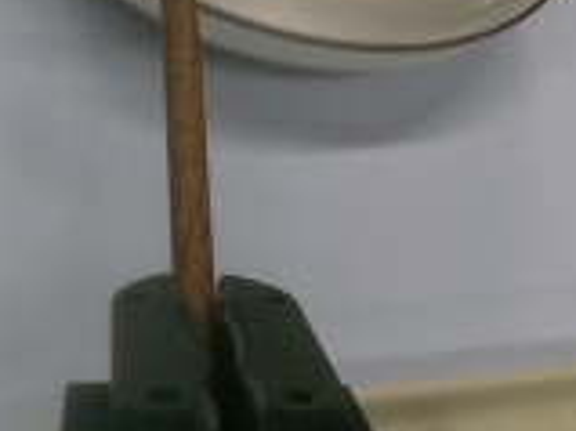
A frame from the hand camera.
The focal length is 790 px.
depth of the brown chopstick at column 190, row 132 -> 12 centimeters
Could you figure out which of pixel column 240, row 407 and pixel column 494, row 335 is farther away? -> pixel column 494, row 335
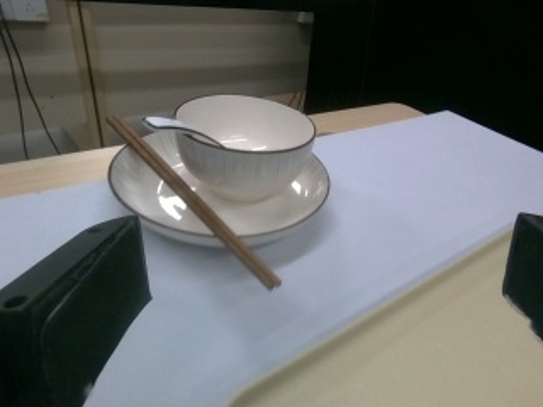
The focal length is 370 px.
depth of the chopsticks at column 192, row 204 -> 26 centimeters
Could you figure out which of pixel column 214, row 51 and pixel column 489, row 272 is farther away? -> pixel column 214, row 51
